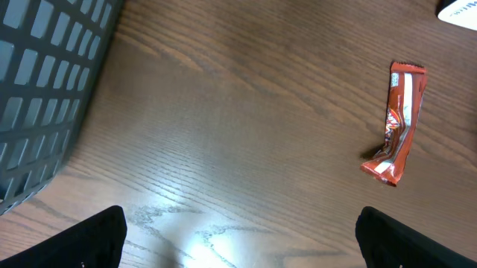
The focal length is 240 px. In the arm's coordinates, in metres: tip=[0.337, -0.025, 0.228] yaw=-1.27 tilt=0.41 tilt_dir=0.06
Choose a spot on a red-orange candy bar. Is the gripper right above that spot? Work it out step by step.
Red-orange candy bar: at (384, 167)
Where the gripper would land: (221, 148)
Offset right in the picture ≈ 0.216 m
Offset up in the picture ≈ -0.021 m
Picture right, in the arm's axes = (cos(yaw), sin(yaw)) = (cos(-1.27), sin(-1.27)) = (0.296, -0.955)
Picture up, in the arm's axes = (-sin(yaw), cos(yaw)) = (0.955, 0.296)
Move = offset right × picture right + offset up × picture up = 0.216 × (0.296, -0.955) + (-0.021) × (0.955, 0.296) = (0.044, -0.212) m
Goal = tip + move = (0.337, -0.025) + (0.044, -0.212) = (0.381, -0.237) m
Length of the move = √(0.044² + (-0.212)²) = 0.217 m
Lined up (within 0.02 m)? 0.217 ≥ 0.02, so no
